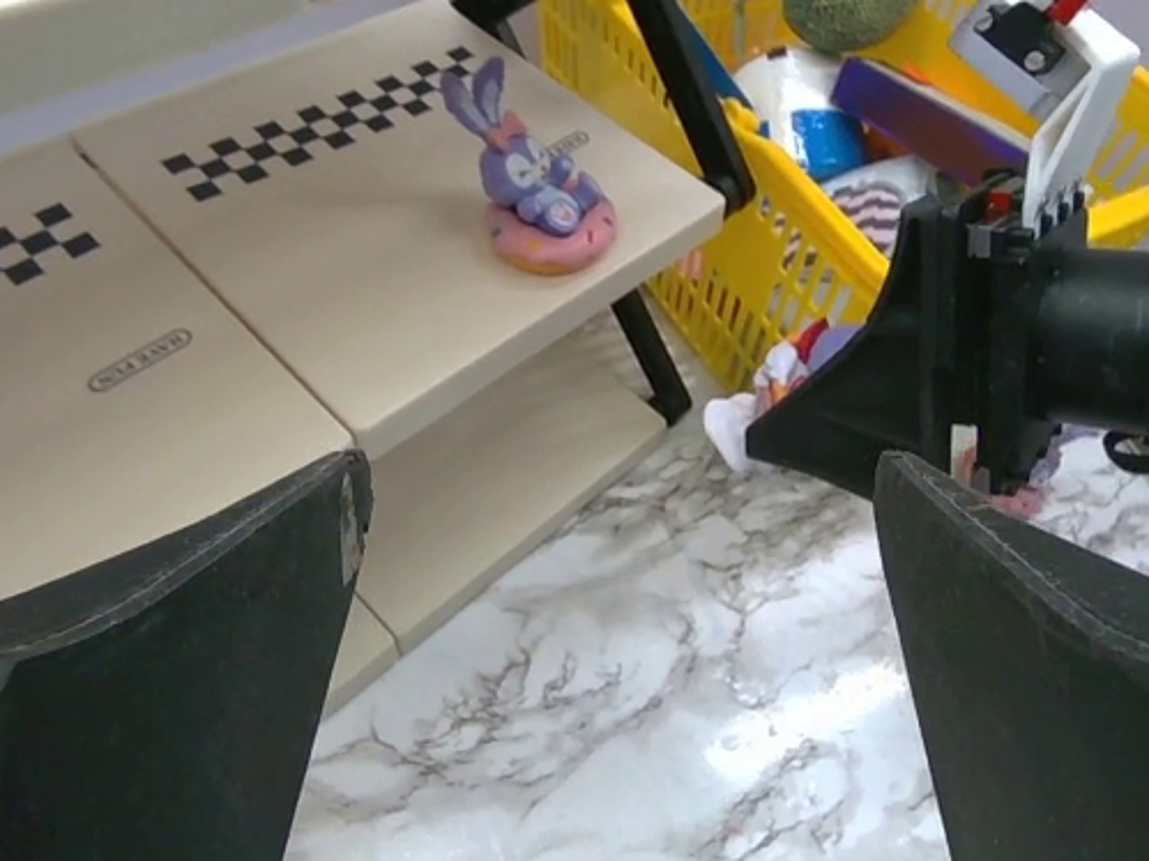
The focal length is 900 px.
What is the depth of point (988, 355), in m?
0.273
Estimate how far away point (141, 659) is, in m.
0.085
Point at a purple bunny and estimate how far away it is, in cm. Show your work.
Position in the image: (537, 183)
Edge pixels: (453, 74), (573, 231)
Apparent span = √((573 - 453)² + (231 - 74)²) = 198 px
True span ≈ 8.5 cm
Depth = focal length × true span / apparent span = 900 × 8.5 / 198 = 38.6 cm
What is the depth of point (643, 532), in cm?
60.8
